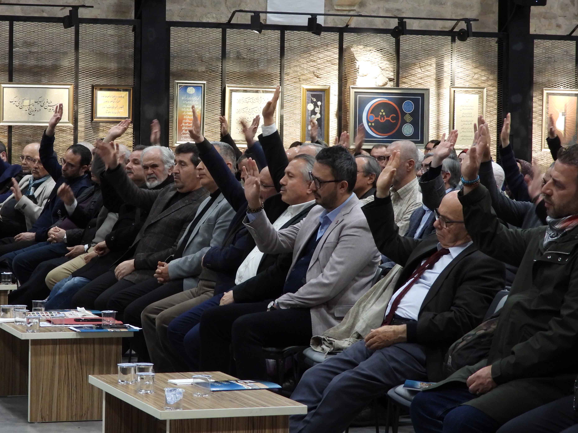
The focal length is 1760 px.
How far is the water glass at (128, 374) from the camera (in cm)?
678.7
